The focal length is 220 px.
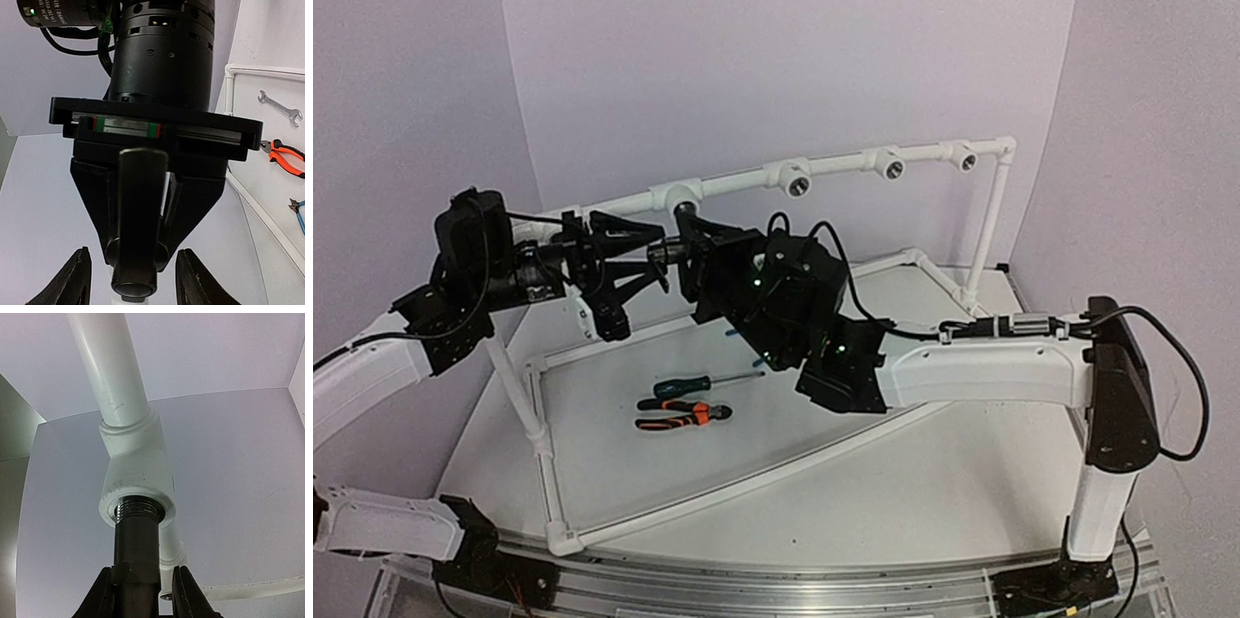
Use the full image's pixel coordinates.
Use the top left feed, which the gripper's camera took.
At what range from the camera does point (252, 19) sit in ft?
1.685

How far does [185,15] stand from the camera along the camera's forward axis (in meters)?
0.087

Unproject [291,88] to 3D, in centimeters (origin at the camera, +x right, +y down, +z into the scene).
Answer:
(32.6, -14.5, 41.9)

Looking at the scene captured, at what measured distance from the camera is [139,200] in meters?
0.066

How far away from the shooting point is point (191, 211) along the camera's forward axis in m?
0.097

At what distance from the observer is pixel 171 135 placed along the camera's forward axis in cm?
8.7

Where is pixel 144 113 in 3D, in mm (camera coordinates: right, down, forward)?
(-3, -16, 87)

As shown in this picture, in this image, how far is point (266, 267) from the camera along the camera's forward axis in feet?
1.698

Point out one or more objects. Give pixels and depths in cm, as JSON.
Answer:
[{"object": "cutters", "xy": [302, 224], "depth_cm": 39.0}, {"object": "pliers", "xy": [281, 162], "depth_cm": 45.5}, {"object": "spanner", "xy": [280, 106], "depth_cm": 46.7}]

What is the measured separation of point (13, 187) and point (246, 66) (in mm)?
941

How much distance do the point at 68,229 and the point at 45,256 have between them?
0.398 ft

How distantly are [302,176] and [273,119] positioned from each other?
7.00 inches

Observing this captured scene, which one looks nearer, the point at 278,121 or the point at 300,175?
the point at 300,175

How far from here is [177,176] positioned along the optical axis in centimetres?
9.2

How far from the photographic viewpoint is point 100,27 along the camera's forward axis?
11.2 cm

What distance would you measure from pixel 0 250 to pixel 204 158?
0.787 meters

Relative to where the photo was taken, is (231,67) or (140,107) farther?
(231,67)
